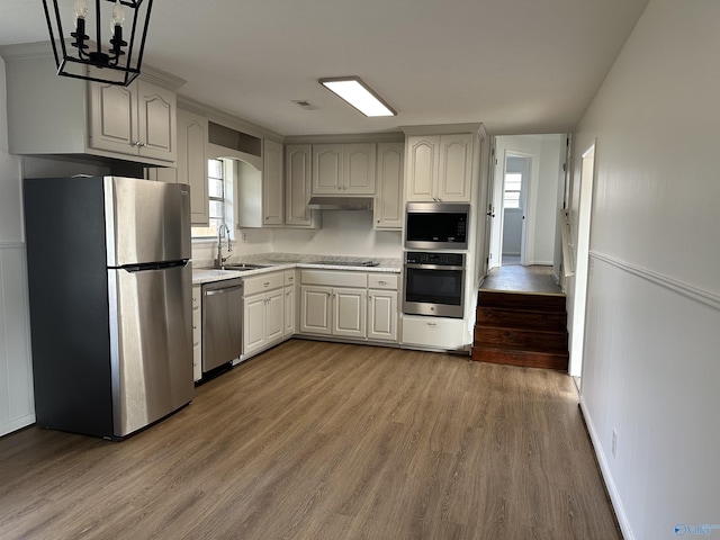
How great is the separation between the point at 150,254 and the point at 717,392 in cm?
295

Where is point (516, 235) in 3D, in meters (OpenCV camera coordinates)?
(3.44, -0.75, 10.38)

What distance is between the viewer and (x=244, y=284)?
4.50 meters

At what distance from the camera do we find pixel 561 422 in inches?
133

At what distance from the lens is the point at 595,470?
8.91 feet

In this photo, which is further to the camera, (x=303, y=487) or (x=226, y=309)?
(x=226, y=309)

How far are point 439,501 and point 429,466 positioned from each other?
13.6 inches

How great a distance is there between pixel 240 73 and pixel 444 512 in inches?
119

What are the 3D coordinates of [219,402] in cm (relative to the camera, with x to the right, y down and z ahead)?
(-108, 102, 365)

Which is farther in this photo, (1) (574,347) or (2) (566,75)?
(1) (574,347)

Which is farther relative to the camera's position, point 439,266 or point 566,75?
point 439,266

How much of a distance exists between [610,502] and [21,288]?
12.1ft

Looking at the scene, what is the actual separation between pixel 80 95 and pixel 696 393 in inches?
131

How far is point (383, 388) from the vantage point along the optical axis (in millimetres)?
4016

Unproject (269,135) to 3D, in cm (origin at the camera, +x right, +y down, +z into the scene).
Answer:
(-104, -154, 542)

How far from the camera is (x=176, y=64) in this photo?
10.3ft

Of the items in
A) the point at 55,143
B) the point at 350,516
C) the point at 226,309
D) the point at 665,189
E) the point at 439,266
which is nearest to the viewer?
the point at 665,189

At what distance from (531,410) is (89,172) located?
3.71 meters

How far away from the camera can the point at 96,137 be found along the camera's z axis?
2891 millimetres

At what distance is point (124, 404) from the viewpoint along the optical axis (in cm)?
297

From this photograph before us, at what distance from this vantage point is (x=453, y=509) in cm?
234

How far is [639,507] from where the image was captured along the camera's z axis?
195 centimetres

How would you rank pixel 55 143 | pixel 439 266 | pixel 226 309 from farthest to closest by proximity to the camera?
pixel 439 266
pixel 226 309
pixel 55 143
